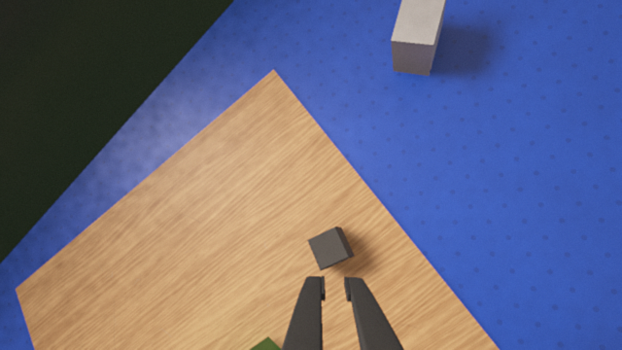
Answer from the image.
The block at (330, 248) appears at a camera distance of 10 inches.
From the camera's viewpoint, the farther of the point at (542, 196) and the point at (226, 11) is the point at (226, 11).
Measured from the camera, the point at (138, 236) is 14 inches away.
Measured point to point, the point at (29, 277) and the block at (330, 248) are 14 inches apart.
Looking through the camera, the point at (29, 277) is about 15 inches away.
